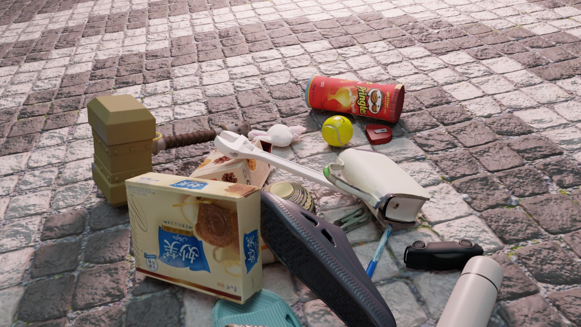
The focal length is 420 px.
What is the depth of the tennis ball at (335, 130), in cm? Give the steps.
Edge pixels: (321, 130), (353, 130)
Actual span across the line of sight ~ 6.7 cm
Span in pixels = 353 - 321 = 32 px
Distance from the camera = focal length * actual span / span in pixels = 420 * 6.7 / 32 = 87.9 cm
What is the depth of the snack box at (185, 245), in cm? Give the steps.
Edge pixels: (131, 237), (260, 237)
Actual span across the line of sight ~ 18.7 cm
Span in pixels = 260 - 131 = 129 px
Distance from the camera = focal length * actual span / span in pixels = 420 * 18.7 / 129 = 60.9 cm
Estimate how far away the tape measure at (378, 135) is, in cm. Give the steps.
Edge pixels: (365, 133), (392, 133)
Actual span across the line of sight ~ 5.8 cm
Span in pixels = 392 - 365 = 27 px
Distance from the camera = focal length * actual span / span in pixels = 420 * 5.8 / 27 = 90.2 cm
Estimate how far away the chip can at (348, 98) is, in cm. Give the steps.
Edge pixels: (306, 87), (403, 104)
Actual span across the line of sight ~ 22.8 cm
Span in pixels = sqrt((403 - 306)**2 + (104 - 87)**2) = 98 px
Distance from the camera = focal length * actual span / span in pixels = 420 * 22.8 / 98 = 97.7 cm
